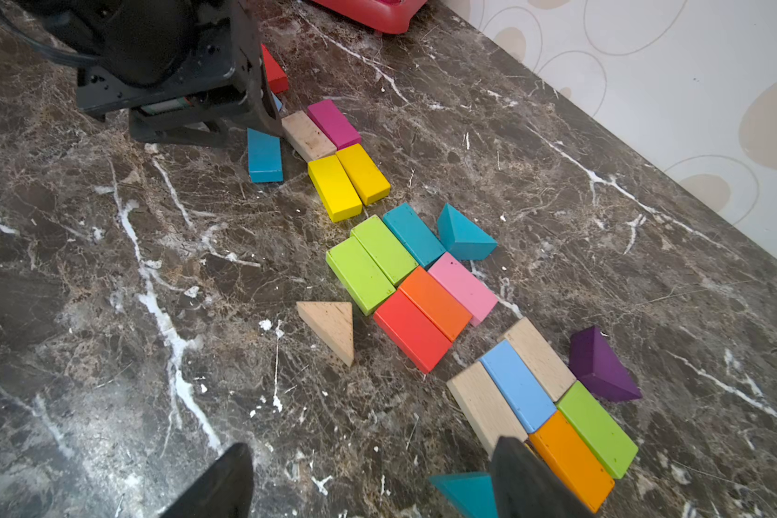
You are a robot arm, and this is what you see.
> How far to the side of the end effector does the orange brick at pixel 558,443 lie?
0.132 m to the right
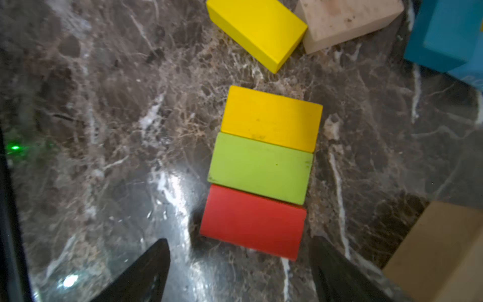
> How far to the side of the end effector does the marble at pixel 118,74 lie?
0.091 m to the left
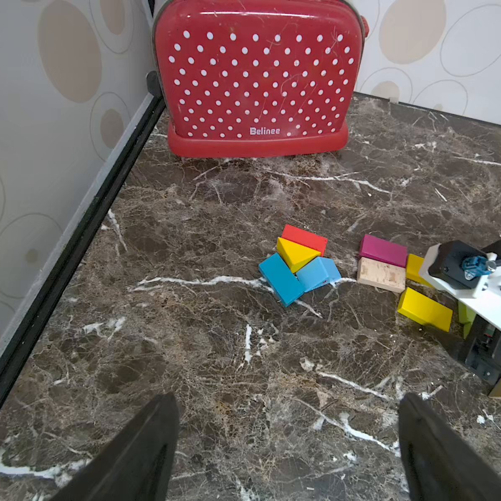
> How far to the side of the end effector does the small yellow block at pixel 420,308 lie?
0.168 m to the right
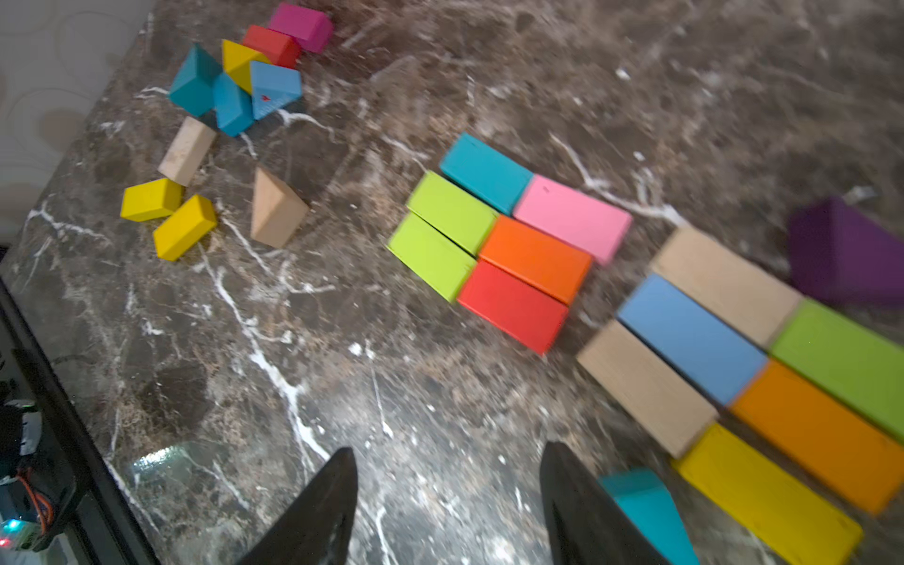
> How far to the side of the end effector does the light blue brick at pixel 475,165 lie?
0.015 m to the right
